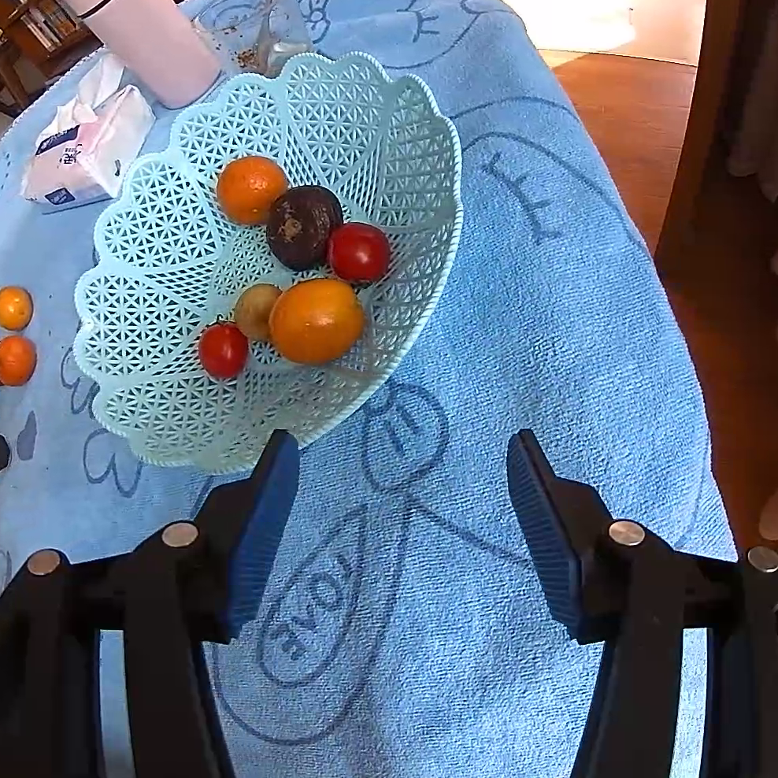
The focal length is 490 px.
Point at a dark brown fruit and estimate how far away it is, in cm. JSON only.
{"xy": [305, 214], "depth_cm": 22.3}
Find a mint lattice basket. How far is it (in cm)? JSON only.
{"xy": [357, 132], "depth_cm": 24.3}
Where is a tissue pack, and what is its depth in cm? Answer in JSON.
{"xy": [78, 164], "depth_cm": 30.1}
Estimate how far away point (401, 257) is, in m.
0.221
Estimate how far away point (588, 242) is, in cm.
18.1
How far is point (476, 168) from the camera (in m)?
0.217
